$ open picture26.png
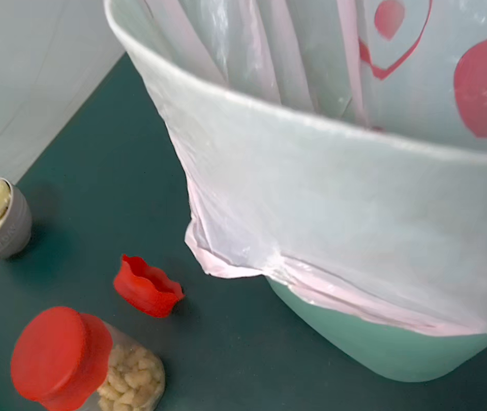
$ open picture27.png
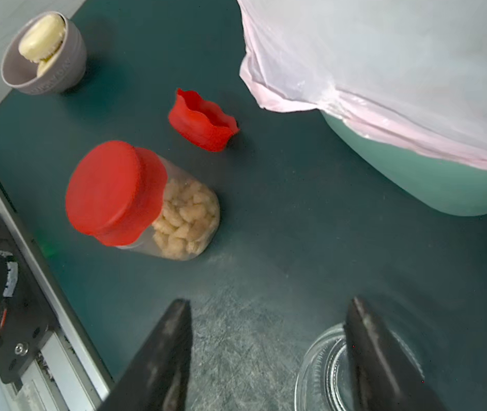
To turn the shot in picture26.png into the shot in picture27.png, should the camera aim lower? Yes
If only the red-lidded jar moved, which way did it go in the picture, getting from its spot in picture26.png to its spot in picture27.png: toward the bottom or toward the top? Toward the top
